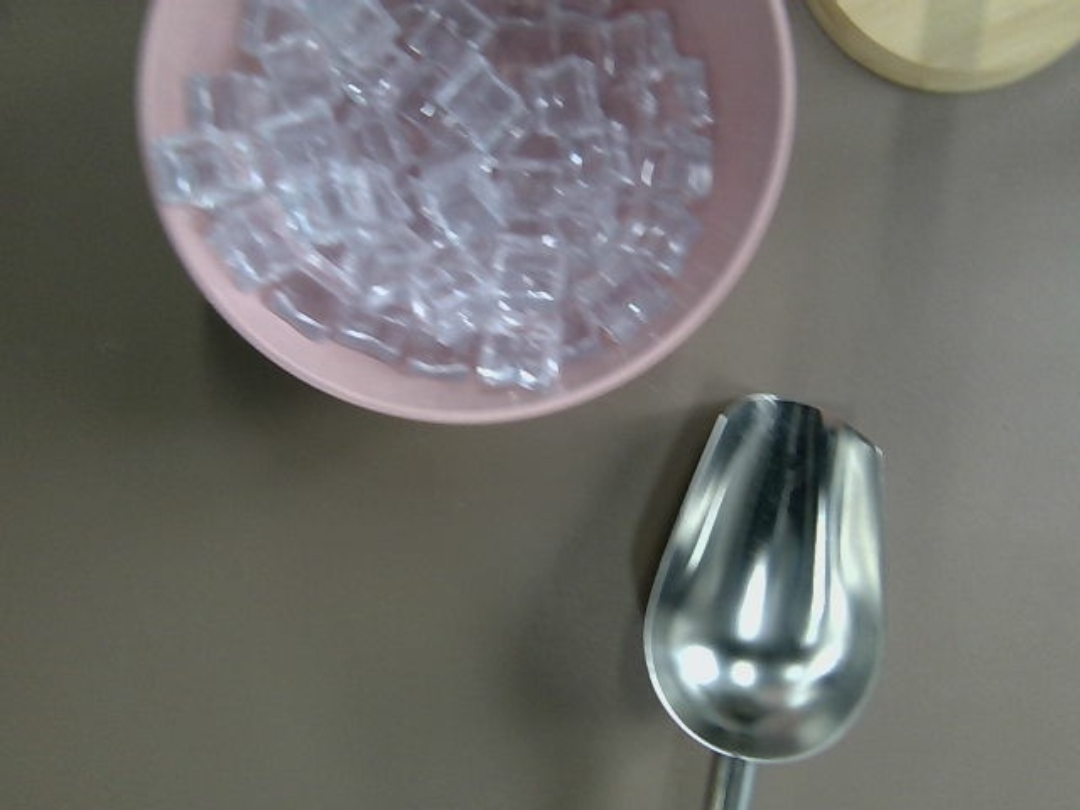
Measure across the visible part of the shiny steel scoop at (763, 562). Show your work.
True span ≈ 14.8 cm
Endpoints: (763, 395), (763, 760)
Apparent span = 760 − 395 = 365 px
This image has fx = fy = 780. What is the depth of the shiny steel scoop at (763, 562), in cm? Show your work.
Depth = focal length × true span / apparent span = 780 × 14.8 / 365 = 31.6 cm
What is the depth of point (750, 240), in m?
0.248
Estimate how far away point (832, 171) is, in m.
0.338
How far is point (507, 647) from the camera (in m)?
0.354
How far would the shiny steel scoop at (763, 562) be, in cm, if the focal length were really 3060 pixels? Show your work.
Depth = focal length × true span / apparent span = 3060 × 14.8 / 365 = 124.1 cm
